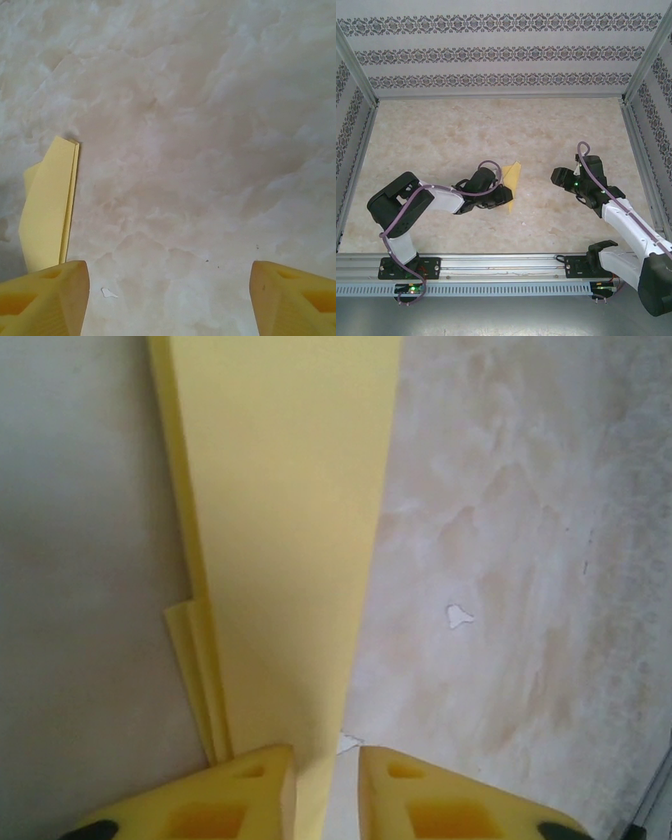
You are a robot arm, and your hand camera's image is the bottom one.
Query: What lateral offset separates the tiny white fleck at <458, 615> from the gripper's fingertips? In cm, please. Count right as positive.
Result: +3.7
Query: How far must you still advance to be level with the tiny white fleck at <458, 615>? In cm, please.
Result: 5.6
Query: Give the vertical distance between the gripper's pointing direction and the tiny white fleck at <458, 615> in the hand-mounted camera view. In cm, please. Positive means down.
Result: -0.2
